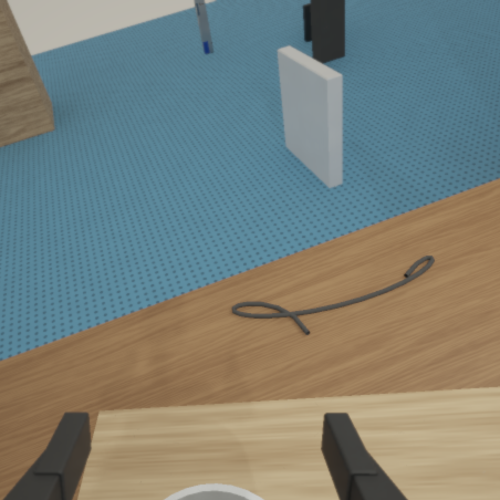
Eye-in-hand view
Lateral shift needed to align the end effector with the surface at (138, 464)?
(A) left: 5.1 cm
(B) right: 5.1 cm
(A)
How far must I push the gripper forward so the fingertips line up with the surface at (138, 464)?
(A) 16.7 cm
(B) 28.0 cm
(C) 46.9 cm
(A)
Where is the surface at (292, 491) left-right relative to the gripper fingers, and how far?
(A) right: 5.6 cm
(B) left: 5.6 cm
(A)
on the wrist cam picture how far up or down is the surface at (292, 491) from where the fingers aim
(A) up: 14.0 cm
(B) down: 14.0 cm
(B)
